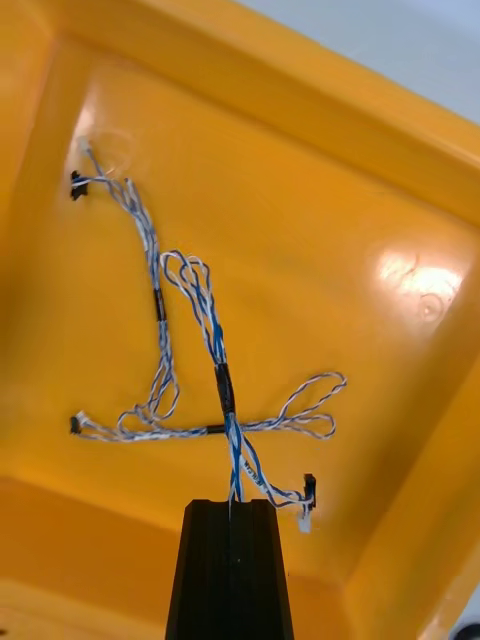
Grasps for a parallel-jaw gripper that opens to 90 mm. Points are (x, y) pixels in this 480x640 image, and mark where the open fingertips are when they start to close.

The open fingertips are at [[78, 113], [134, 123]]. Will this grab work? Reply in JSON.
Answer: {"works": false, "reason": "misses"}

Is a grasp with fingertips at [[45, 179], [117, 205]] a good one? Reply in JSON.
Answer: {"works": true}

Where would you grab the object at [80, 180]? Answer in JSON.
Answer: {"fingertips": [[78, 216], [82, 154]]}

